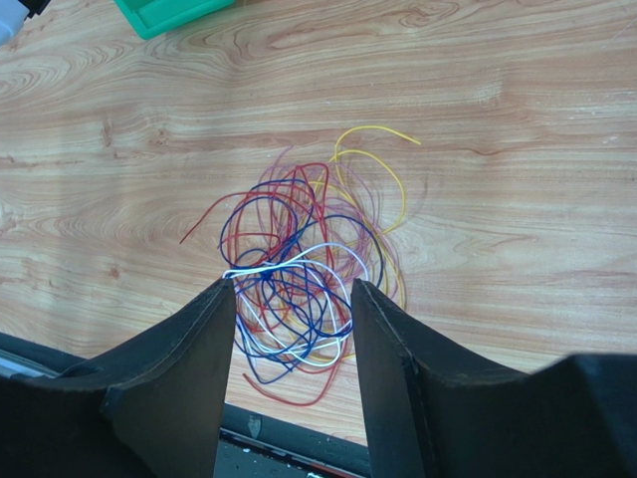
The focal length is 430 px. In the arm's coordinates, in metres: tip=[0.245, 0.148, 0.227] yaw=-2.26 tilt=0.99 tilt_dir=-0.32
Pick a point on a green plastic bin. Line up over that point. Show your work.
Green plastic bin: at (155, 22)
Going straight down, the gripper lands at: (426, 262)
Error right in the image ≈ -0.259 m
Error up in the image ≈ 0.241 m
Image right, in the arm's axes = (cos(yaw), sin(yaw)) = (cos(-2.26), sin(-2.26)) = (-0.636, -0.772)
Image up, in the arm's axes = (-sin(yaw), cos(yaw)) = (0.772, -0.636)
Move = error right * image right + error up * image up = -0.259 * (-0.636, -0.772) + 0.241 * (0.772, -0.636) = (0.351, 0.047) m
New position = tip + move = (0.245, 0.148) + (0.351, 0.047) = (0.596, 0.195) m
Length of the move = sqrt(0.351^2 + 0.047^2) = 0.354 m
Lined up already (within 0.02 m)? 0.354 >= 0.02, so no
